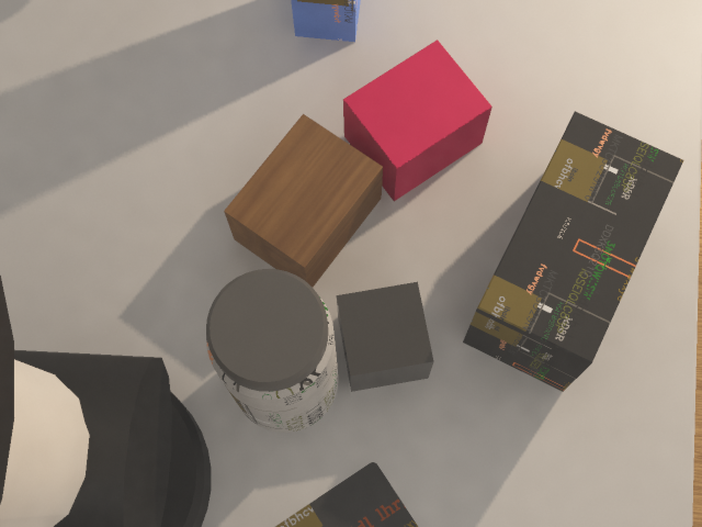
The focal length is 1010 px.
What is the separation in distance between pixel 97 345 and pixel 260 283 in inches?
6.86

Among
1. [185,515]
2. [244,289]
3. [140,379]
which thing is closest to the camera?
[140,379]

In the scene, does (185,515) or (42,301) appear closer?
(185,515)

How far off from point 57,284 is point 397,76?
0.800 ft

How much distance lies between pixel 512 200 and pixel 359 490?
0.668 ft

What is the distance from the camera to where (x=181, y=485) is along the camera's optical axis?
1.813 ft

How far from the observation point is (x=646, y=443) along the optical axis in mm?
592

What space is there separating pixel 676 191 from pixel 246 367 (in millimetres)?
319

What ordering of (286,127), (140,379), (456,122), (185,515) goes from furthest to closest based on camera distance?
1. (286,127)
2. (456,122)
3. (185,515)
4. (140,379)

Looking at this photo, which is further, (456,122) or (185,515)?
(456,122)

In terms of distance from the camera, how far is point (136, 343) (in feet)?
2.01

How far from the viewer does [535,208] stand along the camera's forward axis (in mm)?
552

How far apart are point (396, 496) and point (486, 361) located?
96 millimetres

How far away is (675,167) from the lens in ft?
1.83

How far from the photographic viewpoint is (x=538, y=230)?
548mm

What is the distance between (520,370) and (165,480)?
222mm

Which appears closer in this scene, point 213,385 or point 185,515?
point 185,515

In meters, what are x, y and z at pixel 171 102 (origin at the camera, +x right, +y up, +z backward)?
(-0.117, 0.105, -0.662)

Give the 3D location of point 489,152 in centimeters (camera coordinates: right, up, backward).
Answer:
(8.9, 7.1, -65.0)

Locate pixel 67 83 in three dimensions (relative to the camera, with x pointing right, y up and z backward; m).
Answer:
(-0.186, 0.118, -0.667)

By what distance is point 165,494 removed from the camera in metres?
0.51

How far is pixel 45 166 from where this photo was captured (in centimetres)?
64.9

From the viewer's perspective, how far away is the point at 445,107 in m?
0.60
